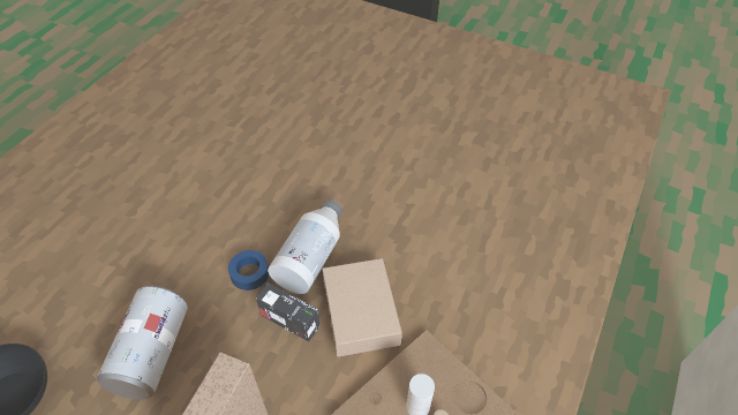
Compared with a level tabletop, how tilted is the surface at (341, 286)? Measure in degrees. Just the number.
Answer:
0
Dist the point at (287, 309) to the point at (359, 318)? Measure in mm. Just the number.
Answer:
89
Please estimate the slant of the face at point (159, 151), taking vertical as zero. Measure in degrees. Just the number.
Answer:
90
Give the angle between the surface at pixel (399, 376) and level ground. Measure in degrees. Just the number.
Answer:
0
